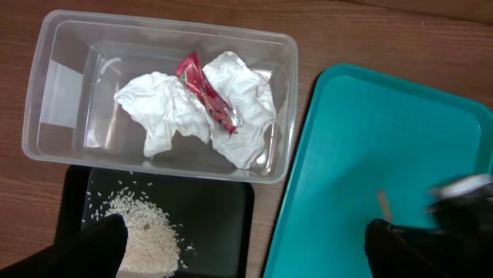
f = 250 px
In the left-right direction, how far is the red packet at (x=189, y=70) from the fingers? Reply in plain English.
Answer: The lateral offset of the red packet at (x=189, y=70) from the gripper fingertips is 3 inches to the left.
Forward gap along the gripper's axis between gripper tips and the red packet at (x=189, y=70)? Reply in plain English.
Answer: The red packet at (x=189, y=70) lies ahead of the gripper tips, along the gripper axis, by 12 inches.
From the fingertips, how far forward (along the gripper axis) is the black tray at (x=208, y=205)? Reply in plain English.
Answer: The approach depth from the fingertips to the black tray at (x=208, y=205) is about 9 inches.
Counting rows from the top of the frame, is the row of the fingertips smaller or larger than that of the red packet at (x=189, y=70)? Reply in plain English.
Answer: The row number is larger for the fingertips.
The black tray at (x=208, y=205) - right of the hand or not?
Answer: No
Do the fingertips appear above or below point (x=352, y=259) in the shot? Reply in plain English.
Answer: In the shot, the fingertips are above point (x=352, y=259).
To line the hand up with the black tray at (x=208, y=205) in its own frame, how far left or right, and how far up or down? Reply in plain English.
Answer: In the gripper's frame, pointing the fingers straight at the black tray at (x=208, y=205) calls for a shift of 2 inches to the left and 8 inches down.
